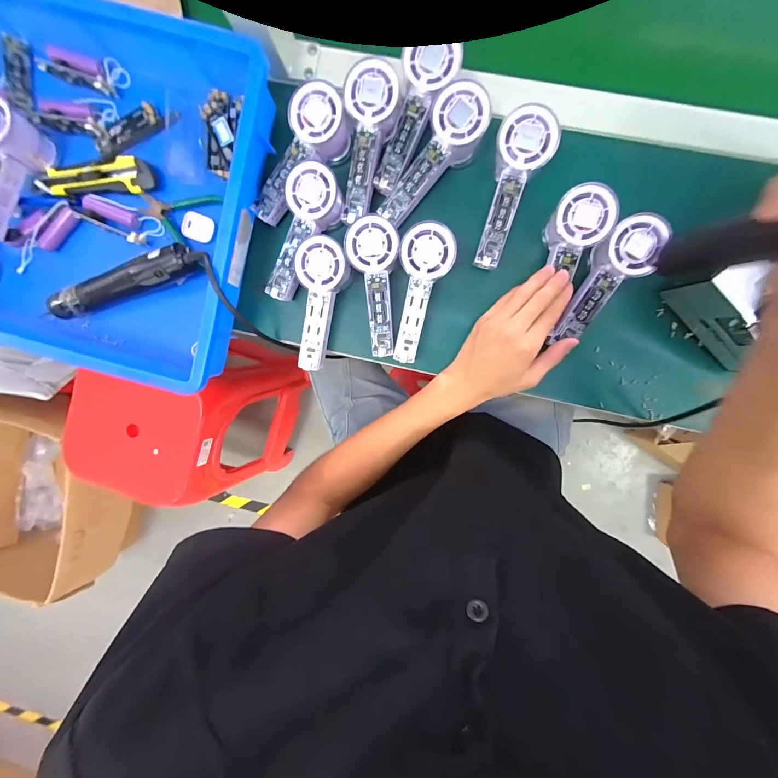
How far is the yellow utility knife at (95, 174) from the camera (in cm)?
42.0
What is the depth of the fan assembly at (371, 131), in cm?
36.9
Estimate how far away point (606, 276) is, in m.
0.344
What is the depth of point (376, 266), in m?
0.373
